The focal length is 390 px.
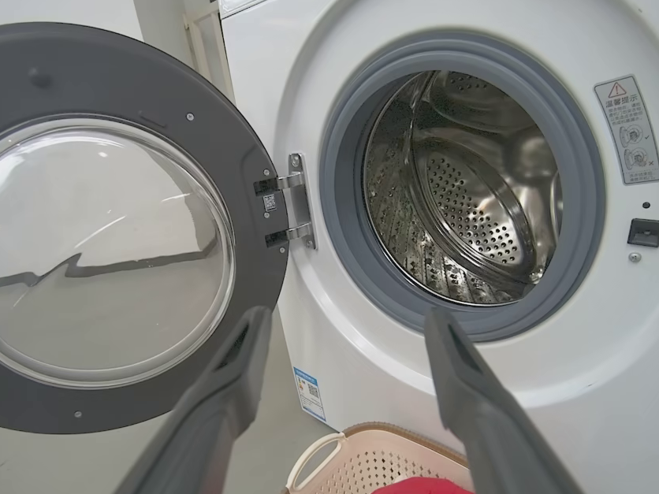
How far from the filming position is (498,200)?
75.2cm

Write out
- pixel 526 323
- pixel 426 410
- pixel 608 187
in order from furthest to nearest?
pixel 426 410, pixel 526 323, pixel 608 187

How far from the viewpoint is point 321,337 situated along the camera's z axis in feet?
2.070

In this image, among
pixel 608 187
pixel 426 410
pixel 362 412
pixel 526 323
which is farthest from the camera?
pixel 362 412

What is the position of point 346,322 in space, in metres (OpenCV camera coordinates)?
(0.026, 0.119, 0.593)

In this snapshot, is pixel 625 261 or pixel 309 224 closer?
pixel 625 261

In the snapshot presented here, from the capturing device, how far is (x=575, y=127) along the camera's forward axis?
31.9cm

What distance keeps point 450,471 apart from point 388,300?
247 mm

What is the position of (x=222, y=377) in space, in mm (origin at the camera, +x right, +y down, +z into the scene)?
(-23, 28, 80)

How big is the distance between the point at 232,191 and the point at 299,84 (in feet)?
0.522

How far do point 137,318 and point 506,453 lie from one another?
0.497m

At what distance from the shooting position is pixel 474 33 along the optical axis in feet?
1.170

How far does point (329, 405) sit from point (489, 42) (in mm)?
598

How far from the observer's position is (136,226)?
456mm

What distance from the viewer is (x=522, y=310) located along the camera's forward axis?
15.59 inches

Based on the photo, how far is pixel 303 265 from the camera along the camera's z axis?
0.616m

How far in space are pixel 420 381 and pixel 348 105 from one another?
0.367 meters

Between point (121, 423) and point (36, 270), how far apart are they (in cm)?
22.4

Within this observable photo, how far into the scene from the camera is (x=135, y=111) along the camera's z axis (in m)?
0.437

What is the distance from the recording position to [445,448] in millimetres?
499

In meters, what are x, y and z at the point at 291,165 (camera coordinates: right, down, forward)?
(-0.055, -0.115, 0.570)

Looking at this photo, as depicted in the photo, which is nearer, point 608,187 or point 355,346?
point 608,187

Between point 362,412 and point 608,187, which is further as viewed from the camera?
point 362,412
